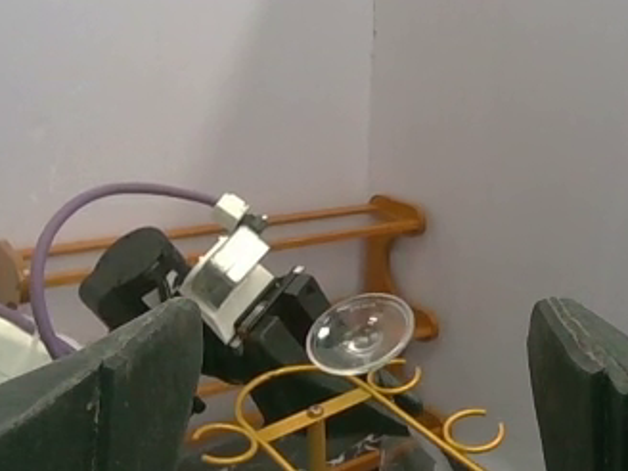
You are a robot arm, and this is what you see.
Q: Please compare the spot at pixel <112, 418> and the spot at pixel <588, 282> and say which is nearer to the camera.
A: spot at pixel <112, 418>
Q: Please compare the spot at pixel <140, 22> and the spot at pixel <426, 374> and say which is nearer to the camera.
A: spot at pixel <140, 22>
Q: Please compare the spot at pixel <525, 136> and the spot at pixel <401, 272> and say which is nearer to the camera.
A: spot at pixel <525, 136>
